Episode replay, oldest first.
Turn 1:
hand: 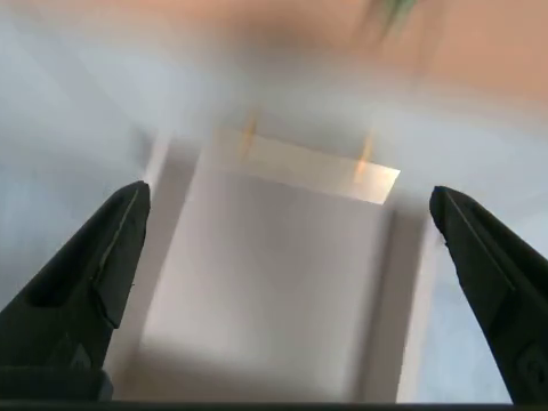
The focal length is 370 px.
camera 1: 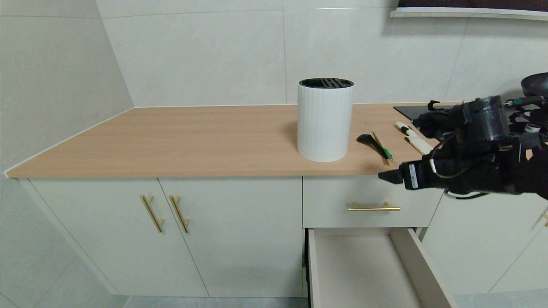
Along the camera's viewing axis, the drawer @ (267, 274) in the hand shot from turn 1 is 21.7 in out.
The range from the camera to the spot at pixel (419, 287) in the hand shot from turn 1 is 16.6 in.
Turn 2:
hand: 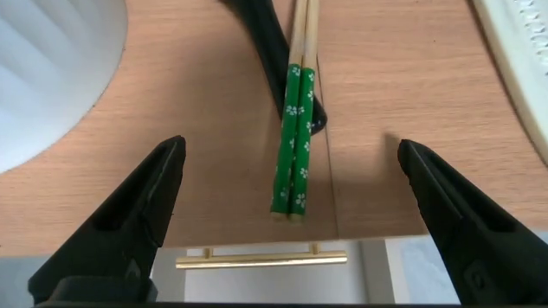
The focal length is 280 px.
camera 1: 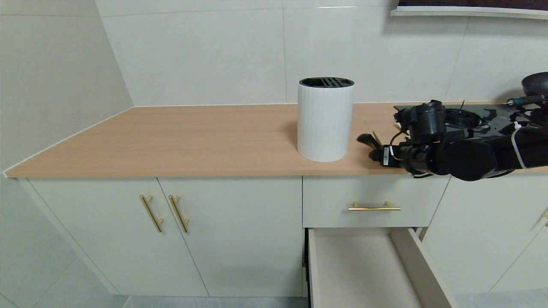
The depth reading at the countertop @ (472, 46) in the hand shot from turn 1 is 8.1 in.
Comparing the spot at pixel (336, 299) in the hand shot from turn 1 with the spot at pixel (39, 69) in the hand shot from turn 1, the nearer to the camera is the spot at pixel (39, 69) in the hand shot from turn 1.
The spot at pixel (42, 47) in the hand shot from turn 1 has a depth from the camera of 9.4 in.
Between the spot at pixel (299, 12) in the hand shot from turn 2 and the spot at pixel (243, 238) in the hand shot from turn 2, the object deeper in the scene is the spot at pixel (299, 12) in the hand shot from turn 2.
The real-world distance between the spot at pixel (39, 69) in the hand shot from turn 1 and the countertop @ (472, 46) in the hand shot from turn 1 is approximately 11.4 in.
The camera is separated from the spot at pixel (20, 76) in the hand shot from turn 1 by 11.3 in.
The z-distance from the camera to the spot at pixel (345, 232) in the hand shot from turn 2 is 5.8 in.
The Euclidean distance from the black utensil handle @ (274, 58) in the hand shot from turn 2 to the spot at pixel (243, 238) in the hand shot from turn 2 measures 4.0 in.
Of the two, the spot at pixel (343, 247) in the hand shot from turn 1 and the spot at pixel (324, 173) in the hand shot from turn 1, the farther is the spot at pixel (343, 247) in the hand shot from turn 1.
